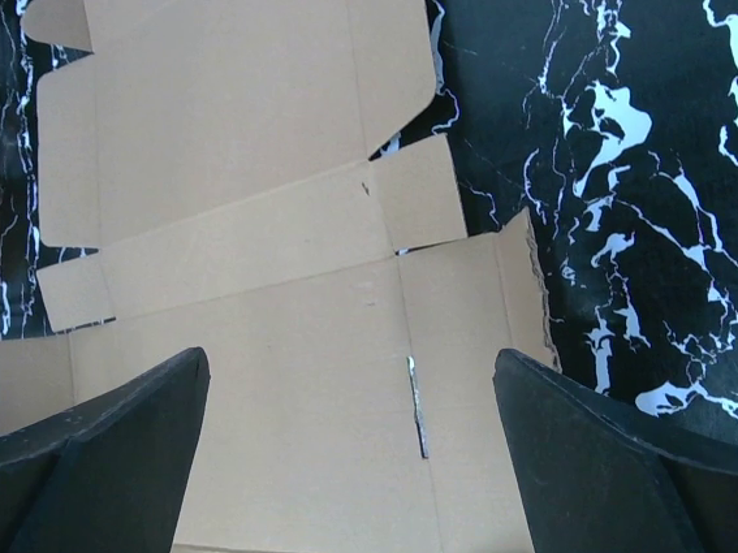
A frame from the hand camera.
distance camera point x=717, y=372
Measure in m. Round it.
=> 0.23m.
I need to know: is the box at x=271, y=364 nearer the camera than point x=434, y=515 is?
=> Nope.
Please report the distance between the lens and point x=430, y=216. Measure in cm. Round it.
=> 30cm.
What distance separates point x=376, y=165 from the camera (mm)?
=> 315mm.
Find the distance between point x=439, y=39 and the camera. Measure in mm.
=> 304mm.
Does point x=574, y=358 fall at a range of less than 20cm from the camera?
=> Nope.
